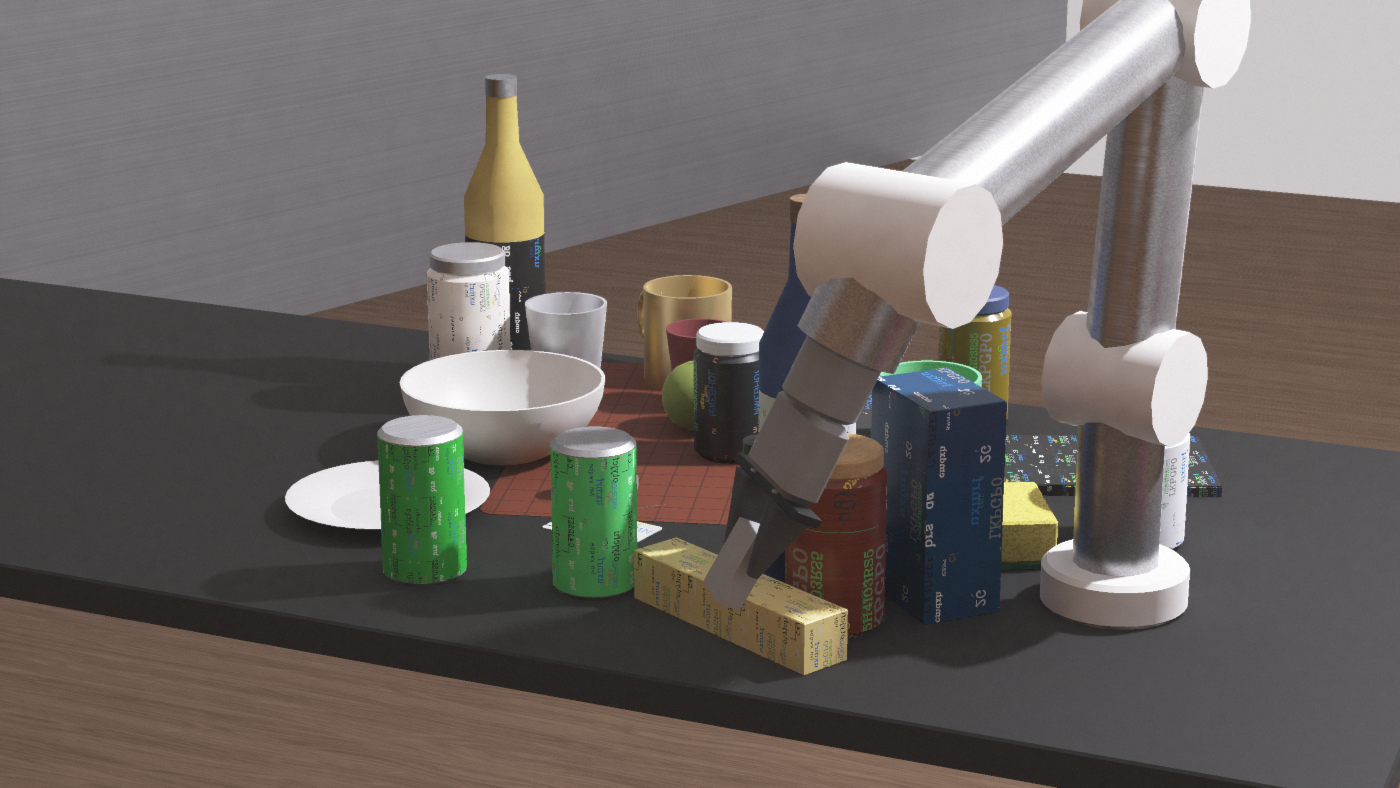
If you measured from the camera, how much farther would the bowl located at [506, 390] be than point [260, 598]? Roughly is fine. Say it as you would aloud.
Thirty-nine centimetres.
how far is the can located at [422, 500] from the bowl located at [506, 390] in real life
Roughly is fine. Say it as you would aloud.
Forty-one centimetres.
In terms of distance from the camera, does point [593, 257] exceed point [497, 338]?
Yes.
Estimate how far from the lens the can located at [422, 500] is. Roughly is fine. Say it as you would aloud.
Two hundred centimetres.
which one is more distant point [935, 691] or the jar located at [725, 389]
The jar located at [725, 389].
